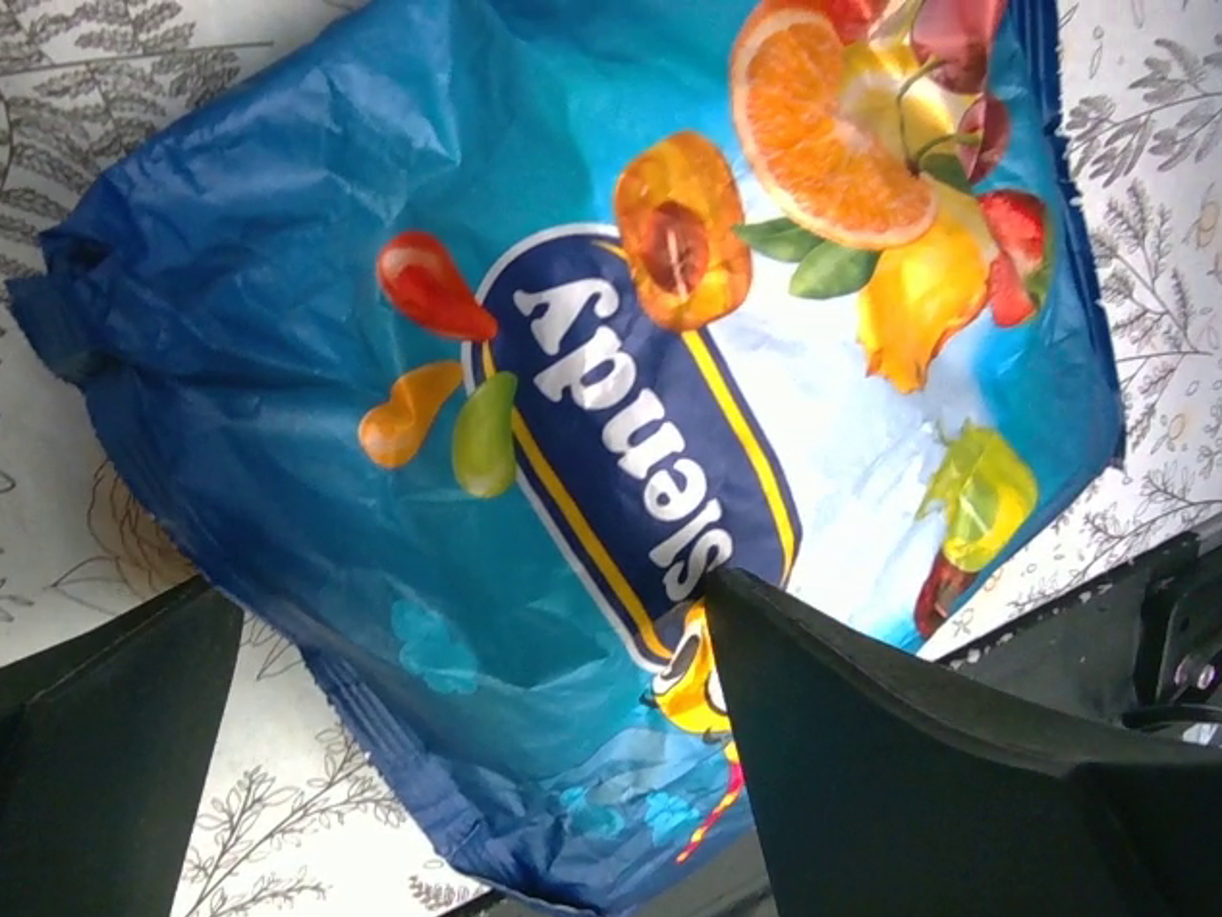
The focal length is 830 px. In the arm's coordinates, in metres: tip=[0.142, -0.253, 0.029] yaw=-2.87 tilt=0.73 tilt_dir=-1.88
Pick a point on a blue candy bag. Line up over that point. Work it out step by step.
Blue candy bag: pixel (578, 304)
Spot straight below the gripper: (476, 576)
Offset right in the image ≈ 0.006 m
Offset up in the image ≈ 0.049 m
Image right, in the arm's axes = (cos(yaw), sin(yaw)) = (cos(-2.87), sin(-2.87)) = (-0.963, -0.268)
Image up, in the arm's axes = (-sin(yaw), cos(yaw)) = (0.268, -0.963)
Move = offset right × image right + offset up × image up = 0.006 × (-0.963, -0.268) + 0.049 × (0.268, -0.963) = (0.007, -0.049) m
New position = tip + move = (0.142, -0.253) + (0.007, -0.049) = (0.149, -0.302) m
Distance to move = √(0.007² + (-0.049)²) = 0.049 m
Lined up before moving (within 0.02 m)? 0.049 ≥ 0.02, so no
